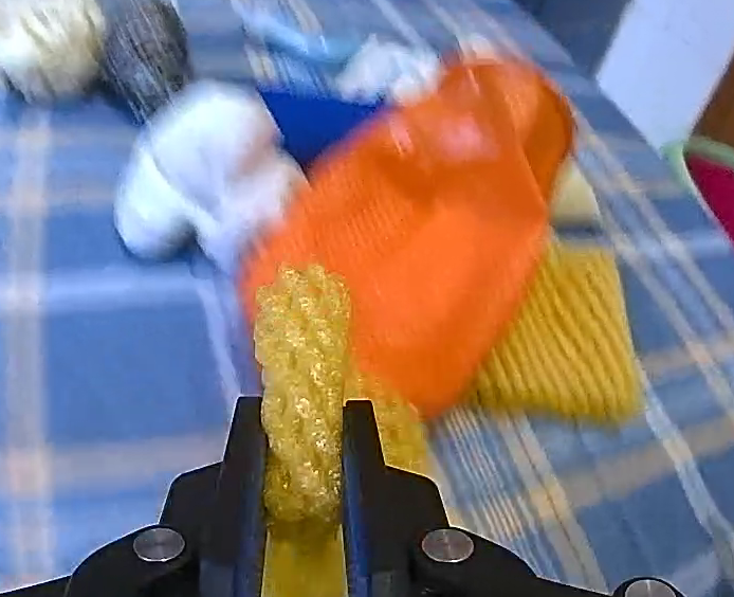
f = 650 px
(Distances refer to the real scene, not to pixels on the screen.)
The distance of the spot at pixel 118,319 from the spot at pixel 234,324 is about 3.9 cm.
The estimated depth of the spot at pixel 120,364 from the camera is 19.3 cm.
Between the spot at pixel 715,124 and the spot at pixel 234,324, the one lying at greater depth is the spot at pixel 715,124.
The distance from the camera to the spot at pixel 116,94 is 27.0 cm.
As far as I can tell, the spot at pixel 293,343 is 13.0 cm from the camera.
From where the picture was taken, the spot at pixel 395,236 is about 21.1 cm away.
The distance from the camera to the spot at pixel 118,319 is 20.4 cm.
